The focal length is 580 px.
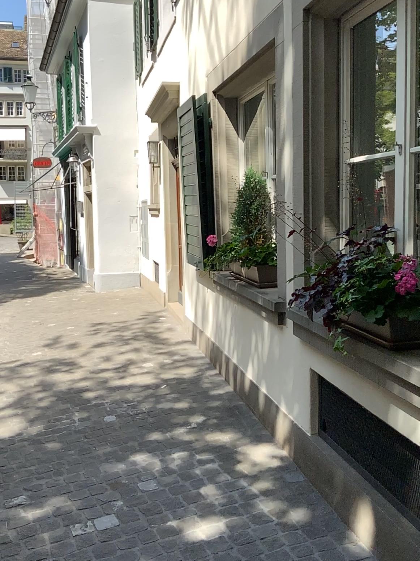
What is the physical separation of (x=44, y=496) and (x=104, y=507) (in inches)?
14.7

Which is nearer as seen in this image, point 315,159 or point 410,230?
point 410,230

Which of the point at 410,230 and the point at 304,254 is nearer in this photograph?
the point at 410,230

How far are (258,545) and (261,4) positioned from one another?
9.44 ft

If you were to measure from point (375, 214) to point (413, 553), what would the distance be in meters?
1.55

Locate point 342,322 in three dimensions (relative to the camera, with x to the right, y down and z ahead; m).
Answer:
(0.55, 0.17, 2.41)

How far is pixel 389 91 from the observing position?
265 centimetres

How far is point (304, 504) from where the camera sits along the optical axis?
9.39 feet

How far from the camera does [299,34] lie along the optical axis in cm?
292

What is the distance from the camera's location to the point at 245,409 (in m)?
4.11

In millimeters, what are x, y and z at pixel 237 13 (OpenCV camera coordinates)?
(185, -1811, 3861)

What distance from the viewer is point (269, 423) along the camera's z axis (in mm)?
3736

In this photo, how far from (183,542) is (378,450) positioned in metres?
0.94

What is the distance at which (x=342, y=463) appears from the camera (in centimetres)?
278

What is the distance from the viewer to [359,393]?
98.2 inches

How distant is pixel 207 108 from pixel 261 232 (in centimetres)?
149

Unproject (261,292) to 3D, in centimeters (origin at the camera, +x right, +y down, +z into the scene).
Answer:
(32, 8, 367)

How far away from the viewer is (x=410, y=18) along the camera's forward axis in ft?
7.30

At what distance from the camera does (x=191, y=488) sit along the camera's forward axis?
3.06m

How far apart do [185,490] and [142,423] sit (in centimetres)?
100
